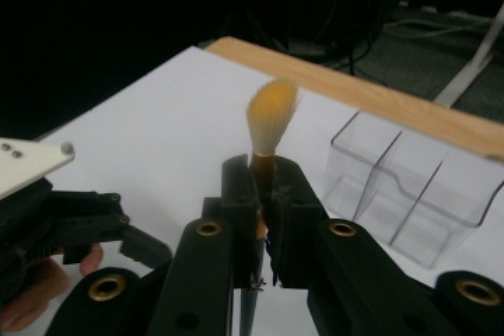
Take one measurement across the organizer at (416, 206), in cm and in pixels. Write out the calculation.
Physical size ≈ 11.3 cm
Edge pixels: (388, 244), (428, 137)
Size in pixels = sqrt((428 - 388)^2 + (244 - 137)^2) = 114 px
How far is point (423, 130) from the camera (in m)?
0.44
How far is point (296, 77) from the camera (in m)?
0.56
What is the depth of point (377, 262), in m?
0.06
